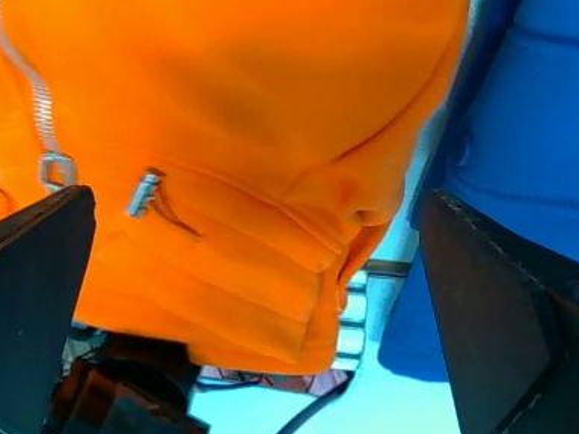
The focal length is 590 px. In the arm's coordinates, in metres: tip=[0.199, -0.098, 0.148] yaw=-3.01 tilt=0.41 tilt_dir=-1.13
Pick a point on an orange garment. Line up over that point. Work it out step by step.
Orange garment: pixel (211, 38)
Where the gripper would land: (292, 75)
Gap right in the picture: about -0.030 m
Gap up in the picture: about 0.012 m
Picture right, in the arm's axes = (cos(yaw), sin(yaw)) = (cos(-3.01), sin(-3.01)) = (-0.991, -0.131)
Picture up, in the arm's axes = (-sin(yaw), cos(yaw)) = (0.131, -0.991)
Move = gap right * picture right + gap up * picture up = -0.030 * (-0.991, -0.131) + 0.012 * (0.131, -0.991) = (0.031, -0.008) m
Target = tip + move = (0.199, -0.098) + (0.031, -0.008) = (0.230, -0.106) m
Length of the move = sqrt(0.031^2 + (-0.008)^2) = 0.032 m
Already lined up (within 0.02 m)? 0.032 >= 0.02, so no
